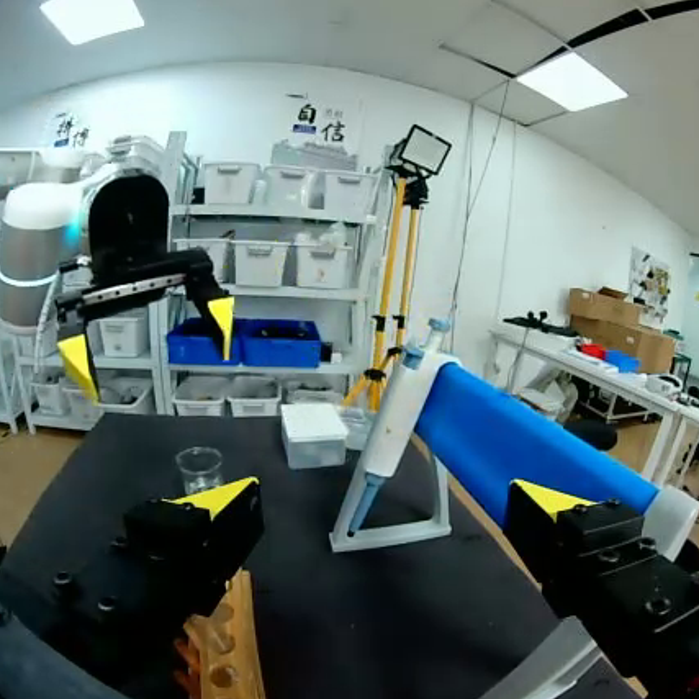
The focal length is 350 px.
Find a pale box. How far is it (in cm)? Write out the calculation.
Pixel: (316, 431)
Edges: (282, 437), (347, 431)
Apparent size = √((347 − 282)² + (437 − 431)²) = 65 px
Physical size ≈ 11.2 cm
Depth = focal length × physical size ÷ apparent size = 350 × 11.2 ÷ 65 = 60.3 cm
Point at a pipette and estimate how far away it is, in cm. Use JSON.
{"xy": [388, 413], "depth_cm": 28.6}
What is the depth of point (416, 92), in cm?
206.1
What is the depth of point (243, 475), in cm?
51.5
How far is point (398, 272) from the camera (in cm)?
238.9
